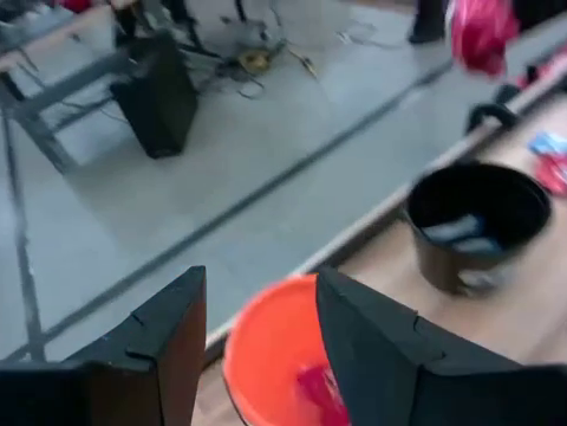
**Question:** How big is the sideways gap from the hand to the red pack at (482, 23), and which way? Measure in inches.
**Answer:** 6.2 right

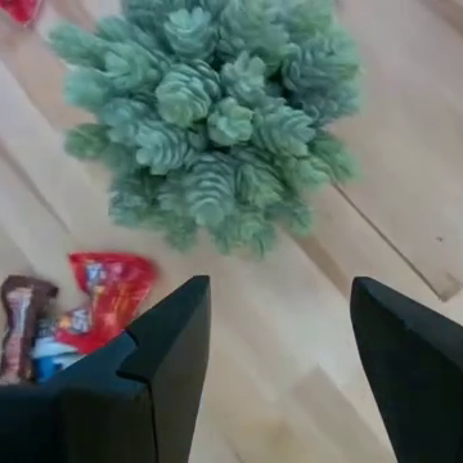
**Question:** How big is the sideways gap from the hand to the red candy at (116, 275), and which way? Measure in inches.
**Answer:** 4.4 left

